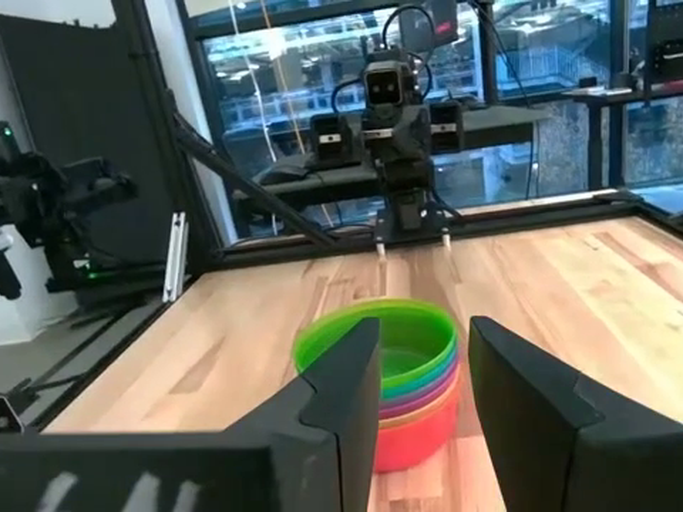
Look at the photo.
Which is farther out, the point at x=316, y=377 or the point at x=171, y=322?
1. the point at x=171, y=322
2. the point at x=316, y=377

1. the point at x=171, y=322

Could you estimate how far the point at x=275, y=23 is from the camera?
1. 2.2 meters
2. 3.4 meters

2. 3.4 meters

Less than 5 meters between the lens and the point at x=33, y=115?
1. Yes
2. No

1. Yes

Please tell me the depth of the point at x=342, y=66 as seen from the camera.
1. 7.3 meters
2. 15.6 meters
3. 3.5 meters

3. 3.5 meters

